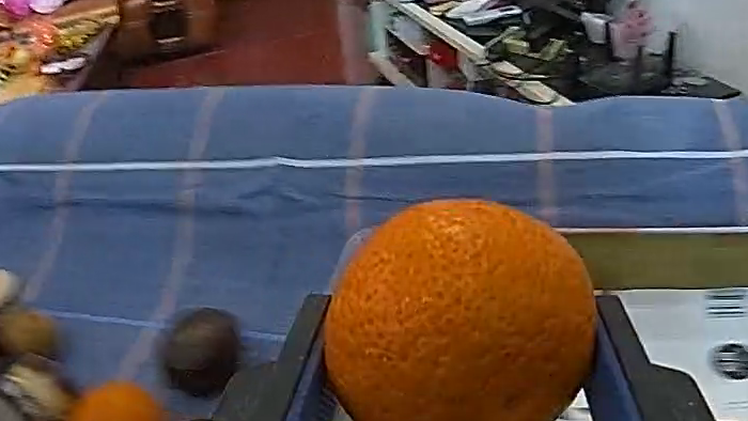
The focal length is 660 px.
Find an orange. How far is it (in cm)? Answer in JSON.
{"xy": [463, 320], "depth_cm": 9.2}
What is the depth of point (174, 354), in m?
0.23
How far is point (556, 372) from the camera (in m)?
0.10
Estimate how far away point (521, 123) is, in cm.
30.9
